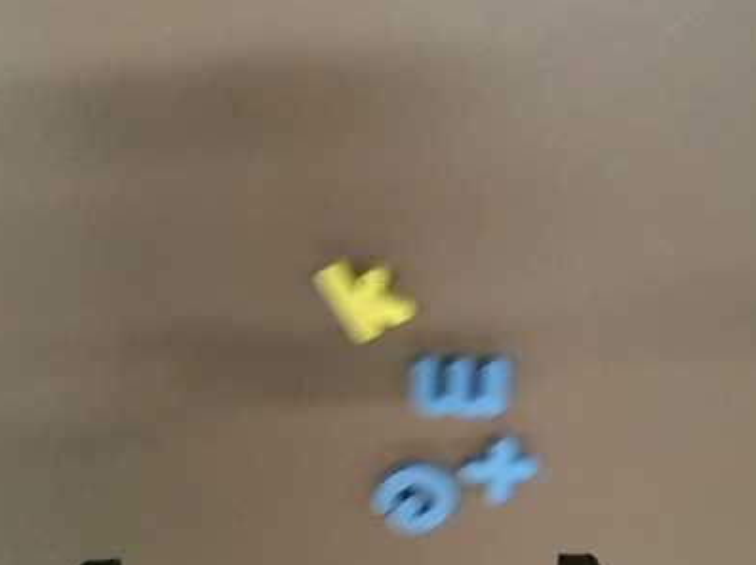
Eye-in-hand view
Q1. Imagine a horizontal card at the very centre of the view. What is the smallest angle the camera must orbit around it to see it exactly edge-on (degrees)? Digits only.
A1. 71

